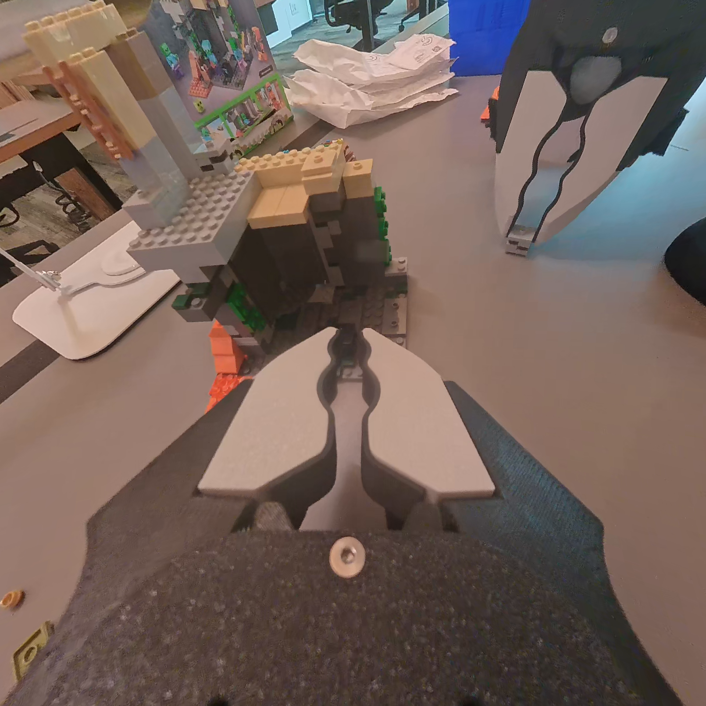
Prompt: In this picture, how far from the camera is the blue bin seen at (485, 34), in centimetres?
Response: 40.5 centimeters, roughly.

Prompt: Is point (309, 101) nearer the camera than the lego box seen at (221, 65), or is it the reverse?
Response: That would be the lego box seen at (221, 65).

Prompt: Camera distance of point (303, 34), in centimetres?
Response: Roughly 444.2 centimeters.

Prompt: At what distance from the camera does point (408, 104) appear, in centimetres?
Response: I'd estimate 40.9 centimeters.

